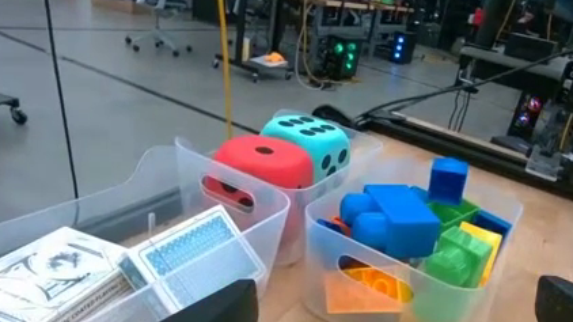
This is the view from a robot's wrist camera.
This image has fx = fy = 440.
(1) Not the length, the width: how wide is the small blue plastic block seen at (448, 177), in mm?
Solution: 28 mm.
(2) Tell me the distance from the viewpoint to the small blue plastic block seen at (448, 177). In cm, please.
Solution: 37.2 cm.
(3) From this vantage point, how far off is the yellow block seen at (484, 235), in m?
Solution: 0.338 m.
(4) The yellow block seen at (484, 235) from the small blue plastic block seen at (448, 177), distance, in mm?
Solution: 62 mm.
